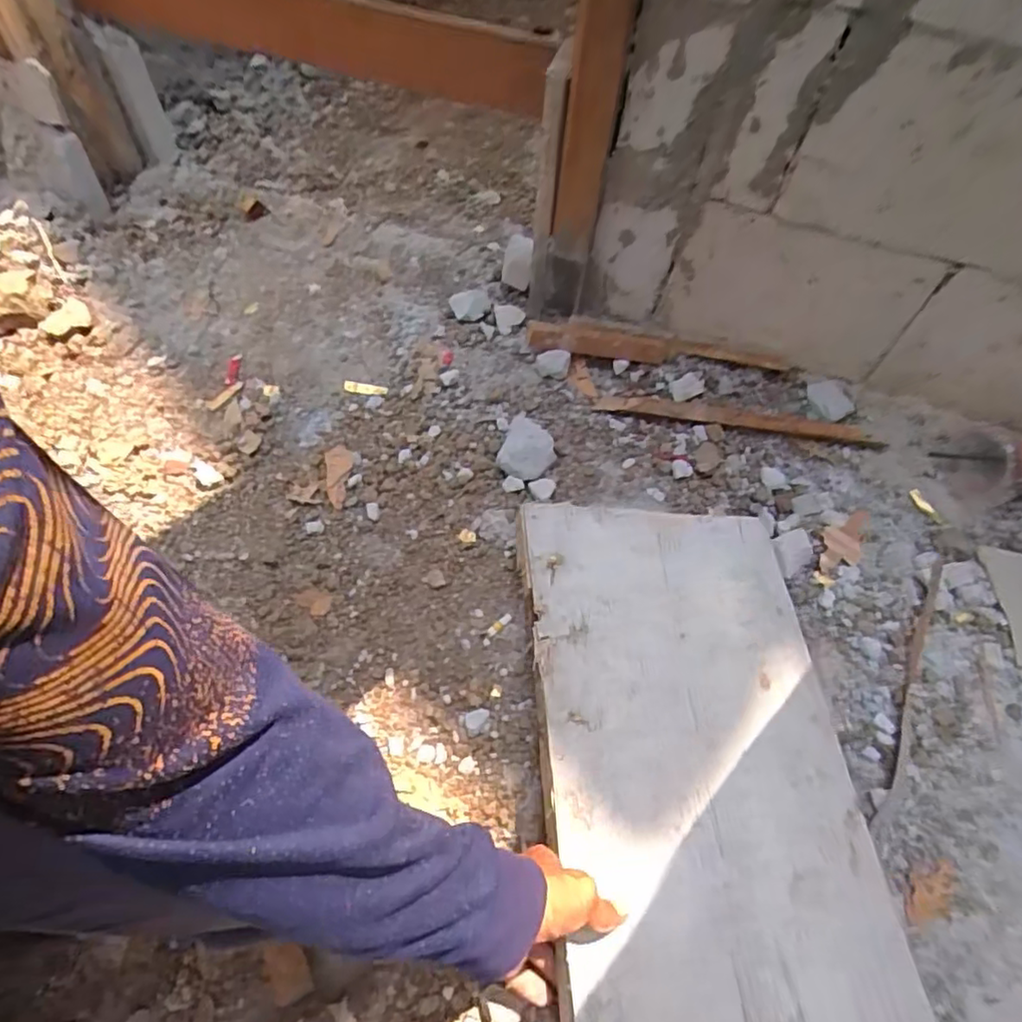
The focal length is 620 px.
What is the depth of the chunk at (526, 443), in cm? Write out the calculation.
Edges: (532, 419), (508, 476)
Physical size ≈ 7.9 cm
Apparent size = √((532 − 508)² + (476 − 419)²) = 62 px
Depth = focal length × physical size ÷ apparent size = 620 × 7.9 ÷ 62 = 79.0 cm
